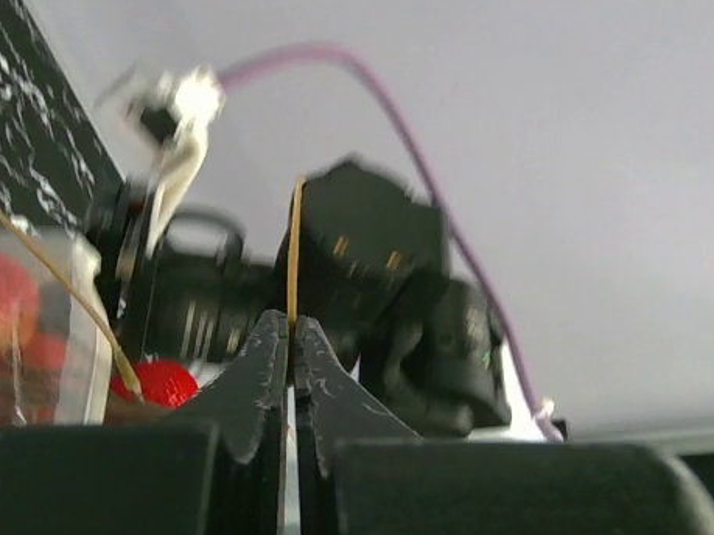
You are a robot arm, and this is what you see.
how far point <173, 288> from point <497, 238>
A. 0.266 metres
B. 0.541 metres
B. 0.541 metres
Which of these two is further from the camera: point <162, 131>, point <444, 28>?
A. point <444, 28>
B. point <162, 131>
A. point <444, 28>
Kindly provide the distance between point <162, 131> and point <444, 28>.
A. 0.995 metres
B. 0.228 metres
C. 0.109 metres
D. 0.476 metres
D. 0.476 metres
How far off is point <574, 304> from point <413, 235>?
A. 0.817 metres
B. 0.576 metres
B. 0.576 metres
